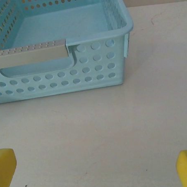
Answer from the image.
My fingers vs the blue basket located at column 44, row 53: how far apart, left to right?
0.048 meters to the left.
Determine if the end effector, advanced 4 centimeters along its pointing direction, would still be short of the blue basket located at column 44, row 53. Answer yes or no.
Yes.
